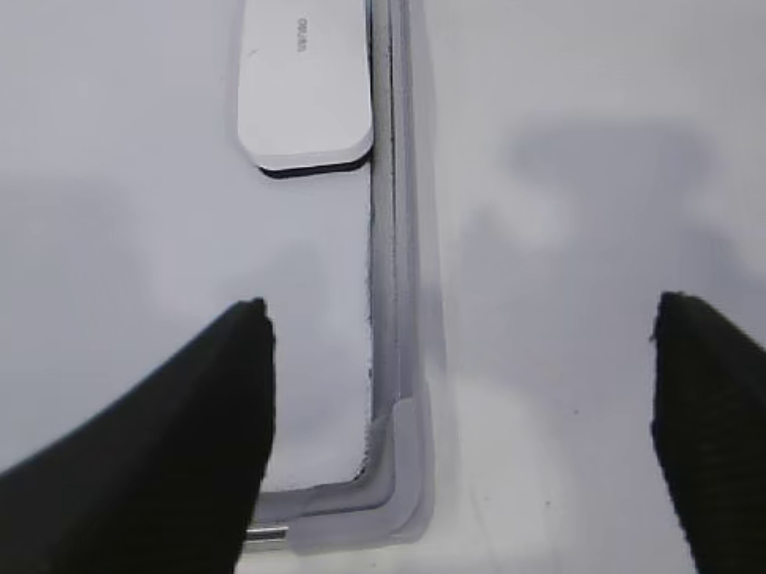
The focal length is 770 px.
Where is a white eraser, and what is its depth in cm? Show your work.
Location: (304, 117)
Edges: (240, 73), (367, 66)
Size in pixels = √((367 − 240)² + (73 − 66)²) = 127 px
True size ≈ 6.1 cm
Depth = focal length × true size / size in pixels = 770 × 6.1 / 127 = 37.0 cm
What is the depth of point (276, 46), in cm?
38.5
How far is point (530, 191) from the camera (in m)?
0.367
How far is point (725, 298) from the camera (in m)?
0.333
